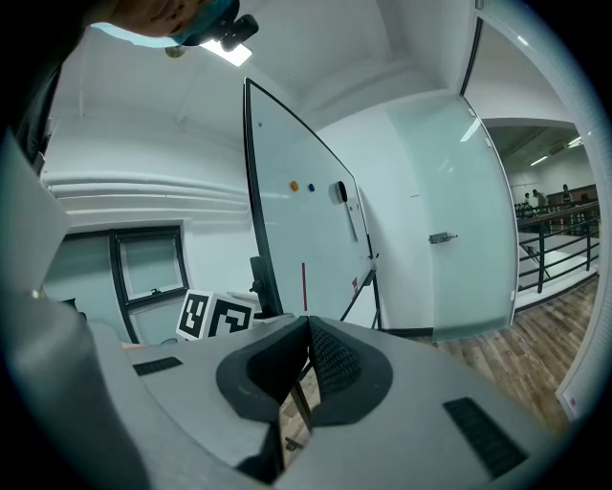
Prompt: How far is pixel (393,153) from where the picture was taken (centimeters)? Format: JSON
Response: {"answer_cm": 111.3}

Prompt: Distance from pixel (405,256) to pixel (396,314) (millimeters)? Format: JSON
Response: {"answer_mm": 605}

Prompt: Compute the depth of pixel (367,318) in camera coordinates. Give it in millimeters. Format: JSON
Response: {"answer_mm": 1416}

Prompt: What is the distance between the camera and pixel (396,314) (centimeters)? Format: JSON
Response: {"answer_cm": 124.5}

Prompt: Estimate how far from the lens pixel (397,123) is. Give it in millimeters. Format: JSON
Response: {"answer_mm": 1031}

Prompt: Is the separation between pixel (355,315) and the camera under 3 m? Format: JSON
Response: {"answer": true}

